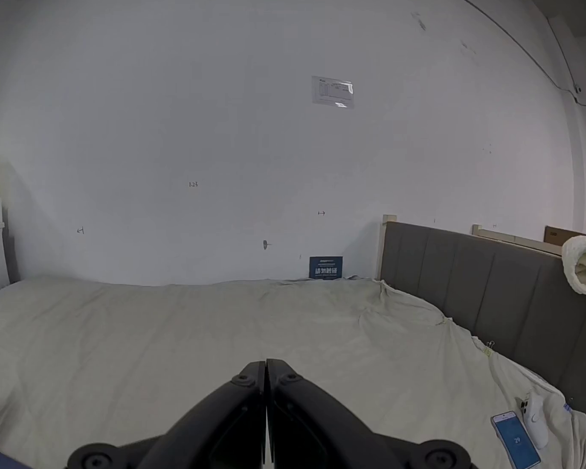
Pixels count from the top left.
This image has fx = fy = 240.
The camera is separated from the point at column 298, row 155 by one hundred thirteen centimetres.
The camera sees the point at column 161, row 414 at a depth of thirty-one centimetres.
Between the point at column 104, row 127 and the point at column 323, row 127, the distance is one hundred eleven centimetres.
In this photo, of the point at column 353, row 219 and the point at column 181, row 209, the more distant one is the point at column 353, row 219.
In the comparison between the point at column 321, row 45 and the point at column 104, row 127, the closer to the camera is the point at column 104, row 127.
The camera depth at the point at column 323, row 127 is one hundred fourteen centimetres.
